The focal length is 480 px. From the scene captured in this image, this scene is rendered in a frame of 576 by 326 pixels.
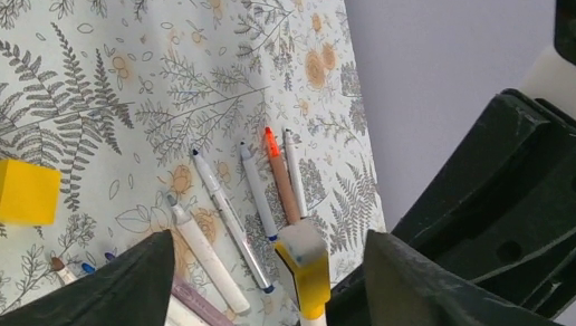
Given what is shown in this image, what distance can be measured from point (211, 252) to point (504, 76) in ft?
1.320

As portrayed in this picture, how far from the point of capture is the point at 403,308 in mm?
108

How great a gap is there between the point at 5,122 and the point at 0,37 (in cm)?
4.1

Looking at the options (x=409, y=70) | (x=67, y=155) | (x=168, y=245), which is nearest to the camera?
(x=168, y=245)

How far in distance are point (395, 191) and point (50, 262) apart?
47.2 cm

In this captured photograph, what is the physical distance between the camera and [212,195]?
34.1 cm

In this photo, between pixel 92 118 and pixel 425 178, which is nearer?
pixel 92 118

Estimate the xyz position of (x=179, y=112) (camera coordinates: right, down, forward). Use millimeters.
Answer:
(-74, -34, 327)

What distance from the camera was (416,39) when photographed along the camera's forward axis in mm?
581

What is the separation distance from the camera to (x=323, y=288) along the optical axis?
14.5 centimetres

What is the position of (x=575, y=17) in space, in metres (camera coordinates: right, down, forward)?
(0.100, -0.051, 0.170)

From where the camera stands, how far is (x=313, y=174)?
0.476 meters

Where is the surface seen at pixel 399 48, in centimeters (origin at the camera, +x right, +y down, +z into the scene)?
(13.5, -13.9, 59.2)

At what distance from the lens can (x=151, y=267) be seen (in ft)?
0.387

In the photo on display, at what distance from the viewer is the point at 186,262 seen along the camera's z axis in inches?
12.47

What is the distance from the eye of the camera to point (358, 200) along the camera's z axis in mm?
562

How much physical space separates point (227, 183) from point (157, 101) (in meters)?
0.084

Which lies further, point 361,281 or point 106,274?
point 361,281

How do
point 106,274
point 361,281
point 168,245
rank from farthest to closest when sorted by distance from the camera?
1. point 361,281
2. point 168,245
3. point 106,274

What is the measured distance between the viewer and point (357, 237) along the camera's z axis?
0.547 m

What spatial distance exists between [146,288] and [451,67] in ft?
1.732

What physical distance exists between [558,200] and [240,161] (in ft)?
0.821

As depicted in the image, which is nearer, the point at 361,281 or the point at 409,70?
the point at 361,281
